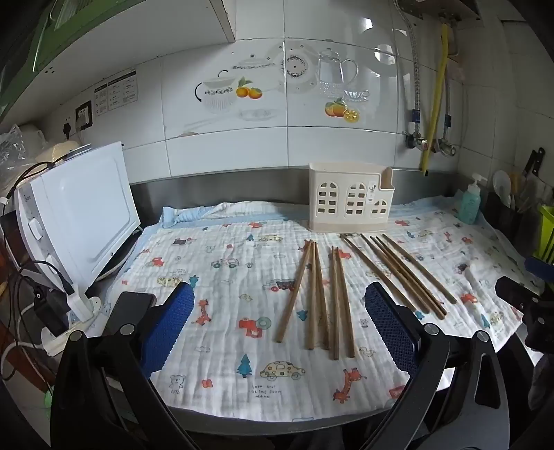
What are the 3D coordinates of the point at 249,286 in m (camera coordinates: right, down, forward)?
(-0.049, 0.102, 0.332)

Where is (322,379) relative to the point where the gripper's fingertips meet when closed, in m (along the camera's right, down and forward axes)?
(0.048, 0.141, 0.060)

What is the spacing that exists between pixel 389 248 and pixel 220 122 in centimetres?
49.3

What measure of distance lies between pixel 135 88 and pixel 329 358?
723mm

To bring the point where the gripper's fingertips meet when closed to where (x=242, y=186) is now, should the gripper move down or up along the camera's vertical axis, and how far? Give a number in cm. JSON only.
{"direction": "up", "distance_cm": 13.2}

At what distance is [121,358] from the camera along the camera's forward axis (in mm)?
46

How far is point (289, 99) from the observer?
47.1 cm

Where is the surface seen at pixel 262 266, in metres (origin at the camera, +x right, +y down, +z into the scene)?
(-0.029, 0.075, 0.375)

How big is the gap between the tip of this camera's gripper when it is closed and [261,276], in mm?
231

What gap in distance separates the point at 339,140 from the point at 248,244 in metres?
0.364

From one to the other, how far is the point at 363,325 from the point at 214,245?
0.323 metres

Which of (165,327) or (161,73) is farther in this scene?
(161,73)

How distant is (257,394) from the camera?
0.177 meters

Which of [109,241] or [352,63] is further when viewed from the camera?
[352,63]

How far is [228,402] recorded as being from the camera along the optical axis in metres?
0.164

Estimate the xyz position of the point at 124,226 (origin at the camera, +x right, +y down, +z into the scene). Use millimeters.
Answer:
(-387, 6, 430)

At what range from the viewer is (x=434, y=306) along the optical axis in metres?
0.251

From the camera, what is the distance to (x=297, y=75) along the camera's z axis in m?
0.440

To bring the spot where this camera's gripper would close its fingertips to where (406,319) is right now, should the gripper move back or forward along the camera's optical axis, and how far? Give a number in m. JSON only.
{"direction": "back", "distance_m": 0.060}

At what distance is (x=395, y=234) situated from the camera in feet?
1.471

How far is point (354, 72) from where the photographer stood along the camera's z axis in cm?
43.8

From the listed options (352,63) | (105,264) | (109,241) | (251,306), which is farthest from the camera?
(352,63)

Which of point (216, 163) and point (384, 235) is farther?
point (216, 163)

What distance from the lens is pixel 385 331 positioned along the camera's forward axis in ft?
0.266

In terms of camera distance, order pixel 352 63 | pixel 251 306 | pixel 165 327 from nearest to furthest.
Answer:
pixel 165 327
pixel 251 306
pixel 352 63

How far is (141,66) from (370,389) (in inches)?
31.64

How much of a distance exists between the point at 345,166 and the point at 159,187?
495 millimetres
